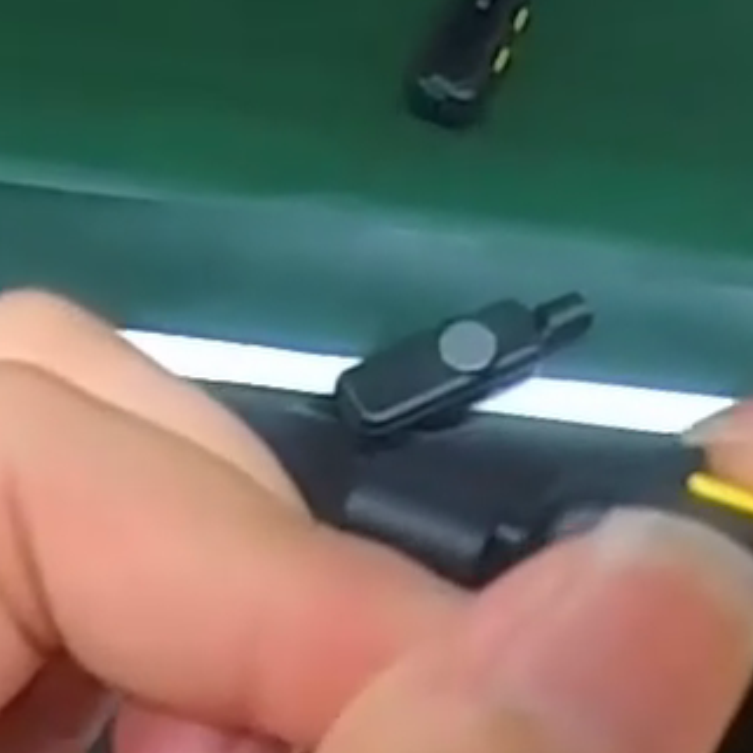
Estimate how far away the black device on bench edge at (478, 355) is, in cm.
34.4
